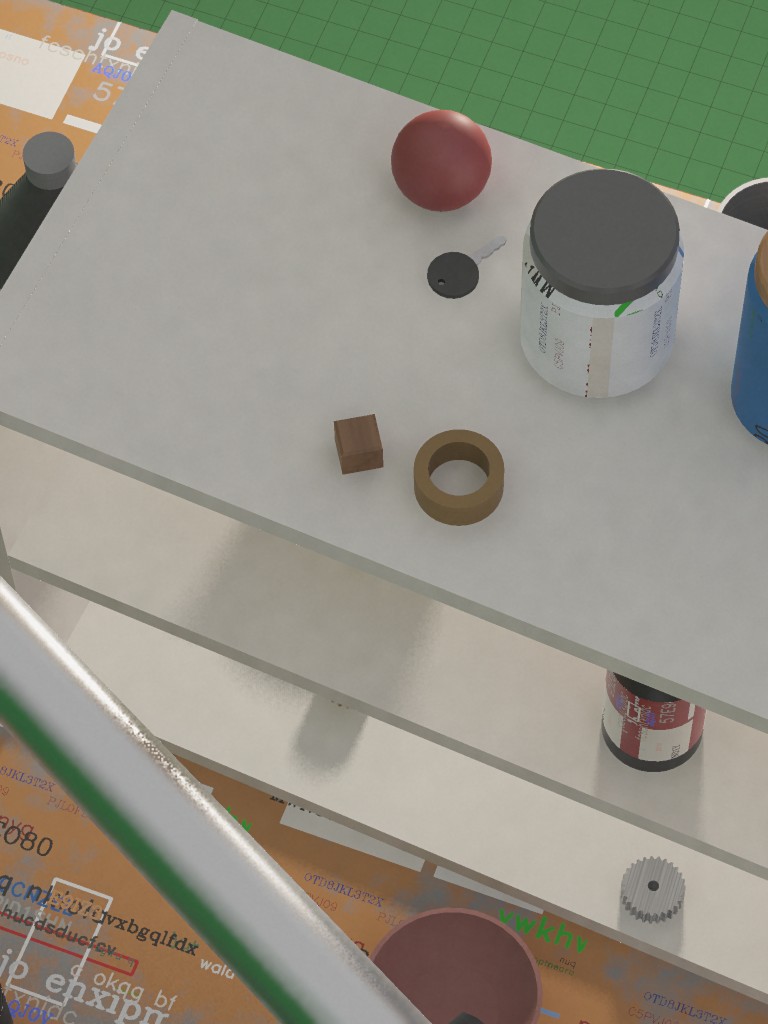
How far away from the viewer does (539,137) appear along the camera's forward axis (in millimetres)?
3169

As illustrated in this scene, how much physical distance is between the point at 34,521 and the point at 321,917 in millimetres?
444

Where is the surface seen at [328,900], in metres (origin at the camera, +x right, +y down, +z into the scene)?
(-0.034, 0.237, 1.996)

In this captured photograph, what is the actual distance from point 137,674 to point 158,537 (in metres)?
0.180

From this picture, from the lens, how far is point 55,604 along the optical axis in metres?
2.014

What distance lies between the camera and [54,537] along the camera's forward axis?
189.9cm

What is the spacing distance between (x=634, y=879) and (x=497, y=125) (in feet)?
4.426

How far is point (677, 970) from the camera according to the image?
197.1 centimetres

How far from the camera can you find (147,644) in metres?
2.064

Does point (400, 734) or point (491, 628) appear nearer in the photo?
point (491, 628)

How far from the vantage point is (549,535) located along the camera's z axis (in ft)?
5.554

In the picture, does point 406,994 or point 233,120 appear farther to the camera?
point 406,994

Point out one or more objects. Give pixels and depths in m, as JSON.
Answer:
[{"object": "jar", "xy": [600, 283], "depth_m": 1.642}, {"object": "cube", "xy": [358, 444], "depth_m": 1.695}]

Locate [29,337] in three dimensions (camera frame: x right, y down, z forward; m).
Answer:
(-0.191, -0.094, 1.756)

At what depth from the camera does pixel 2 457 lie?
1.823 m

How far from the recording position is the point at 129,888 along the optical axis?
2.002 metres

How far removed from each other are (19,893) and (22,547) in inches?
9.37

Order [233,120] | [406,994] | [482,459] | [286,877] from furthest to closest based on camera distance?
[406,994] → [233,120] → [482,459] → [286,877]
